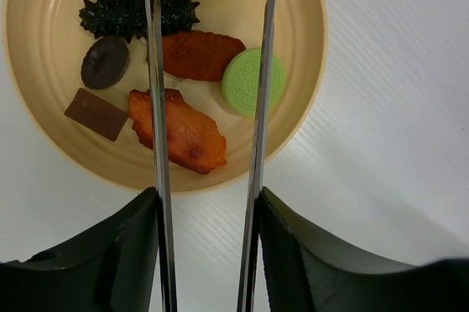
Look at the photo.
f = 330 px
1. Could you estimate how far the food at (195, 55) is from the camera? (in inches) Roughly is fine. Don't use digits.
eight inches
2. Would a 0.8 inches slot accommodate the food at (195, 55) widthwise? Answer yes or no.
no
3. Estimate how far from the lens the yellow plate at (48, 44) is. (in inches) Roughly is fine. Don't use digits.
eight inches
